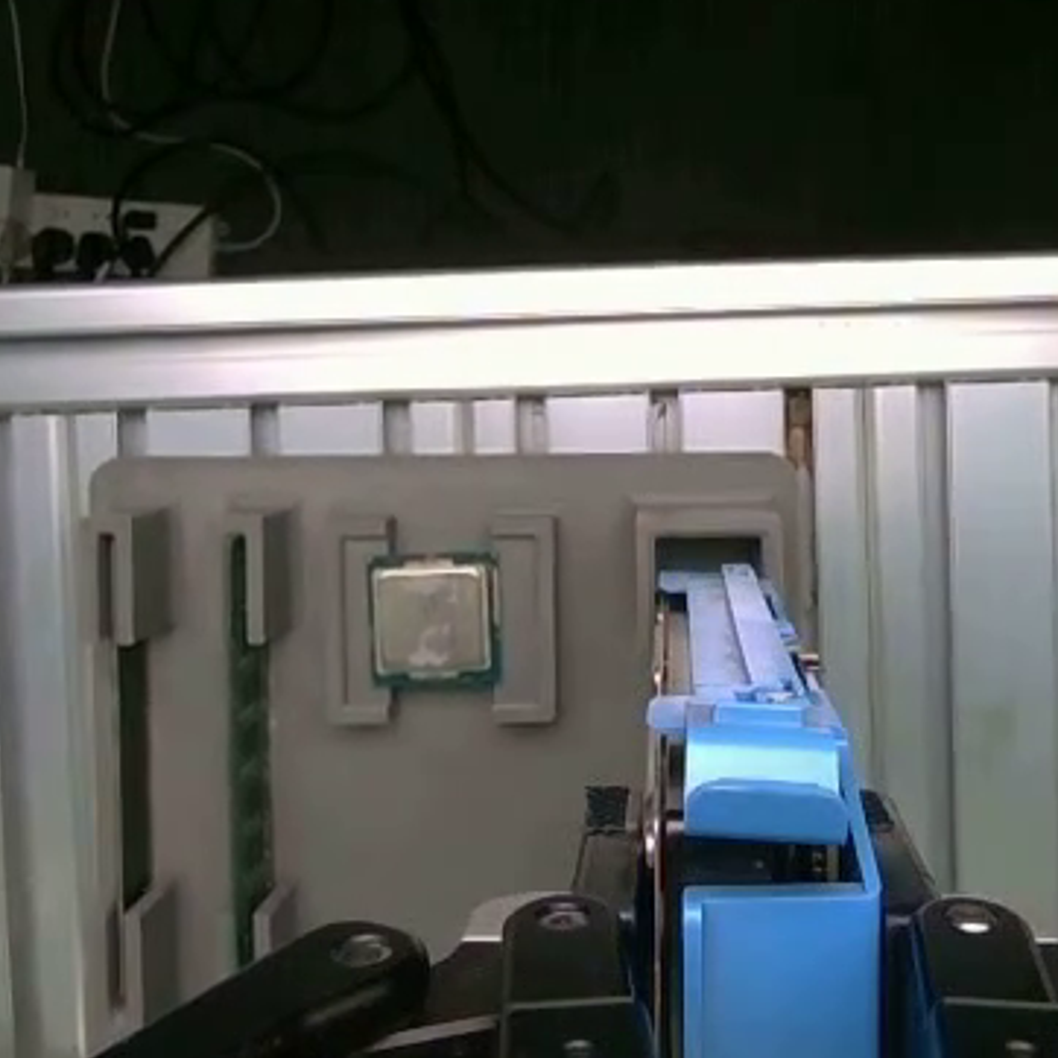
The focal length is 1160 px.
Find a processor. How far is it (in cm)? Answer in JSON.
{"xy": [436, 618], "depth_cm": 32.5}
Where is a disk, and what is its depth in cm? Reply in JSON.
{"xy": [732, 653], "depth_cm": 18.9}
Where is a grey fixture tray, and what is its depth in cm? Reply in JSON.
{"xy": [591, 510], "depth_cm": 33.7}
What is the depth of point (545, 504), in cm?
33.6
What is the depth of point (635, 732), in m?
0.337
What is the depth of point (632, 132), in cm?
117.2
